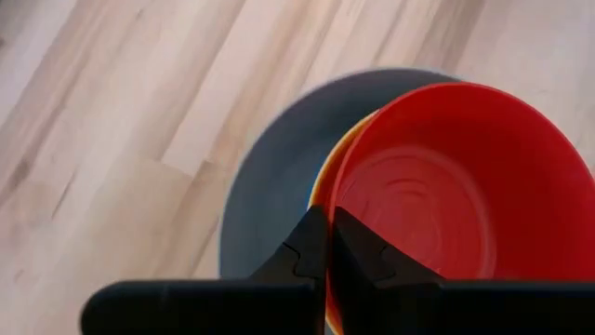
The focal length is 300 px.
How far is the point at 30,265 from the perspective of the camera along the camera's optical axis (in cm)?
16.2

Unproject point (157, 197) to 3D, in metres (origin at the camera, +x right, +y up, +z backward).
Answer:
(-0.082, -0.016, -0.173)

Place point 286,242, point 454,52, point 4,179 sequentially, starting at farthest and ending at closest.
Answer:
point 454,52
point 4,179
point 286,242

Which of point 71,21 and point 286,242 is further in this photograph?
point 71,21

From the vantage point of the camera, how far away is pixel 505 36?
8.18 inches

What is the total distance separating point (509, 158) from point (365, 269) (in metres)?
0.112

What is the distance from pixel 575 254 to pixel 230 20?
215mm

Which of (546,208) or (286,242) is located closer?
(286,242)

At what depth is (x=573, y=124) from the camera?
0.667 ft

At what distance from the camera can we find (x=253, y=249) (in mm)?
168

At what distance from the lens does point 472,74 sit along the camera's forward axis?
0.201m

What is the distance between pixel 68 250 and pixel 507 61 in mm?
299

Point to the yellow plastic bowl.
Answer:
(320,186)

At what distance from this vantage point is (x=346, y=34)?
19.7 centimetres

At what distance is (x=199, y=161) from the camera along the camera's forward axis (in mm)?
178

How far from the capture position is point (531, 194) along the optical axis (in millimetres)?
133

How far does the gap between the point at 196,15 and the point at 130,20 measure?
4.1cm

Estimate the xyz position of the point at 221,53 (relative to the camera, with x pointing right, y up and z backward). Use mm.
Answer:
(-49, 73, -188)
